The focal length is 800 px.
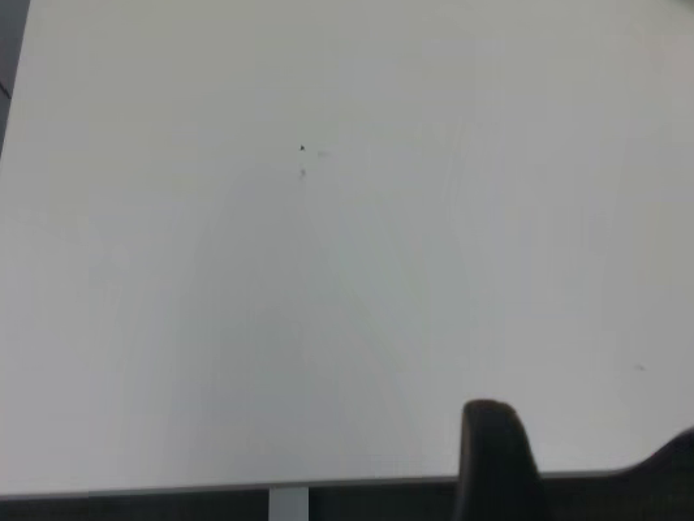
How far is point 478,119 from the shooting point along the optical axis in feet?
1.975

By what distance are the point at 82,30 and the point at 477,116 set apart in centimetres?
33.1

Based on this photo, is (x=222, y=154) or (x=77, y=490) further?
(x=222, y=154)

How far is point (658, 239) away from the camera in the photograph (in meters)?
0.550

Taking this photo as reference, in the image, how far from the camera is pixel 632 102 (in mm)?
600

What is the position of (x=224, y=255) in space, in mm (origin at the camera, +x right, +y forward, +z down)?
(-87, 565, -3)

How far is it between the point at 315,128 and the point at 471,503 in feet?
1.736

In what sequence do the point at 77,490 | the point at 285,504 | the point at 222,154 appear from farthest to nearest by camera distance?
the point at 285,504, the point at 222,154, the point at 77,490

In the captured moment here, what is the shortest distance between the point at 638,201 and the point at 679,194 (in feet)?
0.093

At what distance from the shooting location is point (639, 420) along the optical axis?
49.6cm

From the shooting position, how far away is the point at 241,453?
19.83 inches

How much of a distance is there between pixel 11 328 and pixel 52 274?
47 millimetres

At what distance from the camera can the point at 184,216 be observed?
581mm

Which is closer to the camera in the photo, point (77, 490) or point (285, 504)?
point (77, 490)

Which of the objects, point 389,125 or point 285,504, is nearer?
point 389,125

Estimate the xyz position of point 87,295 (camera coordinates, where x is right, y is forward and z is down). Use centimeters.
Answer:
(-18.1, 55.9, 2.4)

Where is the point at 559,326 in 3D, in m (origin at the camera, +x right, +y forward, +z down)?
(0.140, 0.527, 0.044)

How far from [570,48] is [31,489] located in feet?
1.631

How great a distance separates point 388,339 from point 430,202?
109 millimetres

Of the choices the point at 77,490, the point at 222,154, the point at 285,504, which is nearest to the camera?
the point at 77,490

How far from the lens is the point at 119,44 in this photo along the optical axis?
0.656m

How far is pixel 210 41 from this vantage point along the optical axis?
652mm

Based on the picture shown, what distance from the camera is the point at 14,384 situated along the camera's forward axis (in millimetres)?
534
